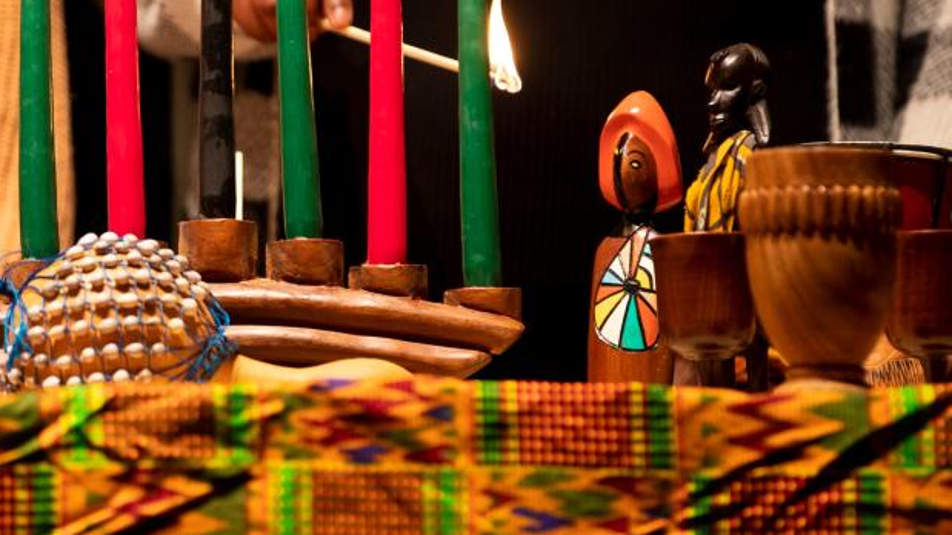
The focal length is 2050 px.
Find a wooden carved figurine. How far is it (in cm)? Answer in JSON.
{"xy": [728, 179], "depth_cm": 117.9}
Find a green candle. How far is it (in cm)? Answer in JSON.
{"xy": [292, 54], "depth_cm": 125.5}
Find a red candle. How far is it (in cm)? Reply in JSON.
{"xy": [123, 51], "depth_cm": 126.2}
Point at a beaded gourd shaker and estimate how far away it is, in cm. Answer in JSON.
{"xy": [83, 322], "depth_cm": 112.4}
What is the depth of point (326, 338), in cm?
120.8
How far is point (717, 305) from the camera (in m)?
1.04
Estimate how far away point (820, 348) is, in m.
1.00
